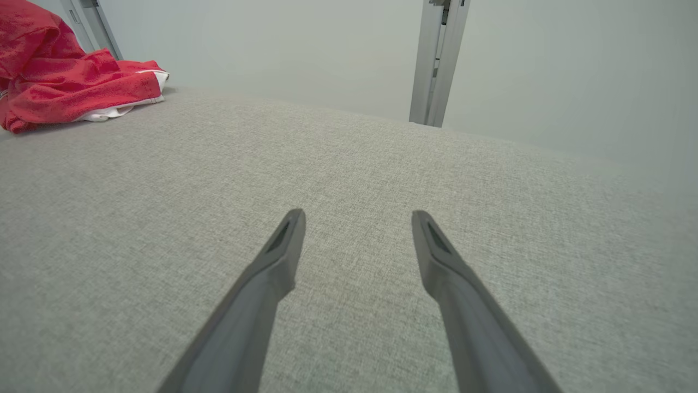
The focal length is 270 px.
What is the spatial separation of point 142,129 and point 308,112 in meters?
0.185

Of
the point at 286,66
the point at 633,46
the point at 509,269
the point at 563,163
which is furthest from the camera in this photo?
the point at 286,66

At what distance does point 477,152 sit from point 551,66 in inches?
13.89

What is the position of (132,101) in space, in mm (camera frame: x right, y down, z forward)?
(-275, -119, 334)

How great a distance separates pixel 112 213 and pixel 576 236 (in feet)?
1.010

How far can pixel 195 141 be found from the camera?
26.1cm

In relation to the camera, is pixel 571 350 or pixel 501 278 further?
pixel 501 278

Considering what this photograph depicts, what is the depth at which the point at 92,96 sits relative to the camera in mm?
307

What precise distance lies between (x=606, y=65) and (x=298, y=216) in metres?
0.587

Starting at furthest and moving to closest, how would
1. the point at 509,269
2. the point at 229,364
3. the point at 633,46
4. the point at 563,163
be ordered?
1. the point at 633,46
2. the point at 563,163
3. the point at 509,269
4. the point at 229,364

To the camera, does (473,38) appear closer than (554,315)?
No

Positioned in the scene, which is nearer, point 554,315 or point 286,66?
point 554,315

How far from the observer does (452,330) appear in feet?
0.228

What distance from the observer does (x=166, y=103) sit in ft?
1.168

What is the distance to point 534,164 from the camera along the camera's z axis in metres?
0.234

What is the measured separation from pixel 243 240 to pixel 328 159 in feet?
0.340

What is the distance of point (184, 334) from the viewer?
120 millimetres

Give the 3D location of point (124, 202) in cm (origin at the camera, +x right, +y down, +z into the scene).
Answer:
(-16.3, 0.6, 19.1)

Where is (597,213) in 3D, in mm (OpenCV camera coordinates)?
(173, 13, 181)

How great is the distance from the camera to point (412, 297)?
0.432 ft

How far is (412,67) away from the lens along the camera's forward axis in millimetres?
547

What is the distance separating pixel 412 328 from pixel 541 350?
0.181 ft

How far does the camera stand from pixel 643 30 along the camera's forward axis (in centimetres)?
37.7
